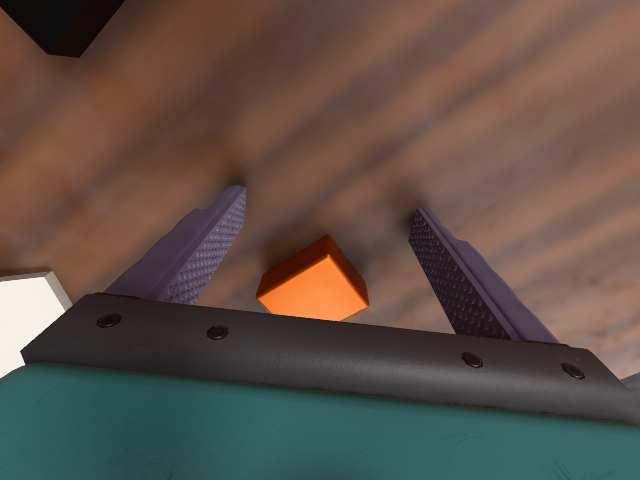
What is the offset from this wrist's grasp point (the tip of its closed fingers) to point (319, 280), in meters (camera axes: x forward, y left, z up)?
(-0.009, 0.007, -0.042)

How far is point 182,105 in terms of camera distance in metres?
0.183

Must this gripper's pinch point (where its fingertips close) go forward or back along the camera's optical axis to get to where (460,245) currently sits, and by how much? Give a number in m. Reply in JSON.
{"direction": "back", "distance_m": 0.051}

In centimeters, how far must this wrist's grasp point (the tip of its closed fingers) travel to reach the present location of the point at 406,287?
8.3

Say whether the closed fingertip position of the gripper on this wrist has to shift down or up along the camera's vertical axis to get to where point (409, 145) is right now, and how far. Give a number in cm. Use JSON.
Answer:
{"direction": "up", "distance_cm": 4.0}

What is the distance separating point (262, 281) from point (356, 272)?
0.066 metres

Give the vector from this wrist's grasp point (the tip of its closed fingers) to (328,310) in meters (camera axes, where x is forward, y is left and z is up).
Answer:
(0.002, 0.001, -0.063)

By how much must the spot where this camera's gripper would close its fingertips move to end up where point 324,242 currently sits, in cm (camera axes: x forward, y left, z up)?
(-0.2, 0.4, -1.8)

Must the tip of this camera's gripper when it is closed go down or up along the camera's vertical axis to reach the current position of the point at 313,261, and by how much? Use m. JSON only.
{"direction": "down", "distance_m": 0.030}

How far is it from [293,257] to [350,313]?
2.12 inches

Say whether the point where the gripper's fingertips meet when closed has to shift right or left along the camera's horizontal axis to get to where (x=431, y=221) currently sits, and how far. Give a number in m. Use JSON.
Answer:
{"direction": "right", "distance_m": 0.059}

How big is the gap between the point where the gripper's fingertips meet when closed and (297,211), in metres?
0.022

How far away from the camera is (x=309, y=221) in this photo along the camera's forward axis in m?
0.214

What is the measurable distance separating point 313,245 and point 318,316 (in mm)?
48

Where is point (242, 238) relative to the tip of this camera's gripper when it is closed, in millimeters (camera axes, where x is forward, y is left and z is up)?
(13, 60, -16)

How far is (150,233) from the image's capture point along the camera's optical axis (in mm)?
221

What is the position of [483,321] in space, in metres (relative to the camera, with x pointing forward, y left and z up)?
(0.115, -0.059, -0.030)

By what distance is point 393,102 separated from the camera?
18.0 cm

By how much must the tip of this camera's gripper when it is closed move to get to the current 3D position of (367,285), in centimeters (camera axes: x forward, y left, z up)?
(2.8, -2.9, -5.0)

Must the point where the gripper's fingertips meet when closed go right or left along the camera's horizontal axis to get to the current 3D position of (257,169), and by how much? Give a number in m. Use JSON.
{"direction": "left", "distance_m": 0.046}
